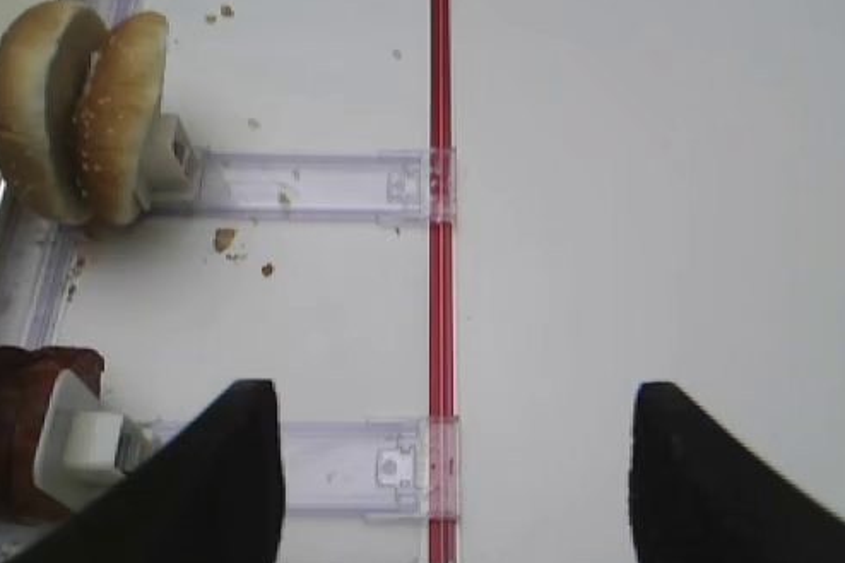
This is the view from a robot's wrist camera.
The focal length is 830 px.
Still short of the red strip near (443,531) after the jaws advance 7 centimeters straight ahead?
yes
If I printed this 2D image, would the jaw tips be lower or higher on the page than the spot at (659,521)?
higher
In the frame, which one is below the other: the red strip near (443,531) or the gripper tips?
the red strip near (443,531)
